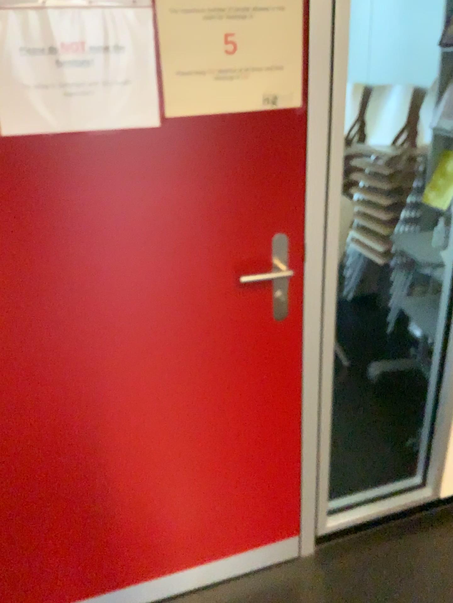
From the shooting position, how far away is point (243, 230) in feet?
3.90

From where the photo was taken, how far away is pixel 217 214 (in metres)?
1.15

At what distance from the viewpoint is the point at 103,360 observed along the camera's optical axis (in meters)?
1.21

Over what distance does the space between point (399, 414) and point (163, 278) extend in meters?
1.61

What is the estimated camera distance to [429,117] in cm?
255

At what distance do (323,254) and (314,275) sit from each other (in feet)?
0.19

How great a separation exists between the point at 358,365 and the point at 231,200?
1847mm

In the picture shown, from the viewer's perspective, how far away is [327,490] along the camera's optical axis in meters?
1.95

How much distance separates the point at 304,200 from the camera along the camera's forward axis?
47.4 inches

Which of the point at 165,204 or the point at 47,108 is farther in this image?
the point at 165,204

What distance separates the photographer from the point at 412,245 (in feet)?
8.69

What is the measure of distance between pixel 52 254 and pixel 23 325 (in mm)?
175

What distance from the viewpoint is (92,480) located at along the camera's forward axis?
133 cm

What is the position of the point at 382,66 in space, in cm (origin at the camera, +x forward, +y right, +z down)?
(284, 87, -127)

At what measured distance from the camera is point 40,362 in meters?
1.16

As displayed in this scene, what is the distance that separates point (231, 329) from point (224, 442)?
35 cm

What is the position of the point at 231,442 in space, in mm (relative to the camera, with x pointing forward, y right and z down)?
(1427, 16, 413)

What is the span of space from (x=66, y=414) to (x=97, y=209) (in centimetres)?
51

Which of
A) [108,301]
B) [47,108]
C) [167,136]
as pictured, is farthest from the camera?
[108,301]

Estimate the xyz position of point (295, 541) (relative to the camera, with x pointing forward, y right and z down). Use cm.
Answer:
(166, 22, 80)

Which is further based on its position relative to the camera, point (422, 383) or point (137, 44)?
point (422, 383)

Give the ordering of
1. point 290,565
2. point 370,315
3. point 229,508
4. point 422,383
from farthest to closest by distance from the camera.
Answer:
point 370,315, point 422,383, point 290,565, point 229,508

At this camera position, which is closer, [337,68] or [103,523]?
[337,68]
